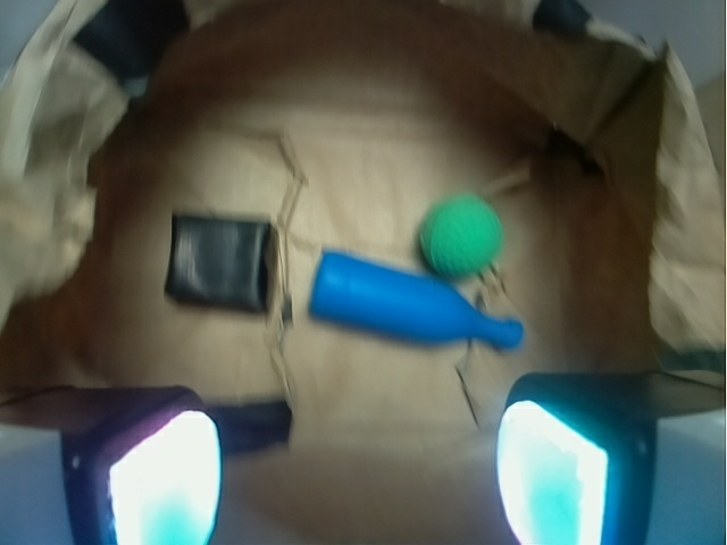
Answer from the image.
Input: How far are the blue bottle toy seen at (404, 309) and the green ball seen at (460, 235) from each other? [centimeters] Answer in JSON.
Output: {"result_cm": 4.8}
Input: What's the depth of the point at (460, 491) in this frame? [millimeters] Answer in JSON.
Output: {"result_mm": 204}
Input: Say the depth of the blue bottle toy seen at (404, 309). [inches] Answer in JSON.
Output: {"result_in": 7.5}
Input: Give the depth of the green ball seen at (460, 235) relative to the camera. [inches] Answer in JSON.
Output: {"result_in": 7.6}
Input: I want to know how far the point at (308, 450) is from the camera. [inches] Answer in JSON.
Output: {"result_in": 7.9}
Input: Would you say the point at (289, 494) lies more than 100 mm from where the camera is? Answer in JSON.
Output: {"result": true}
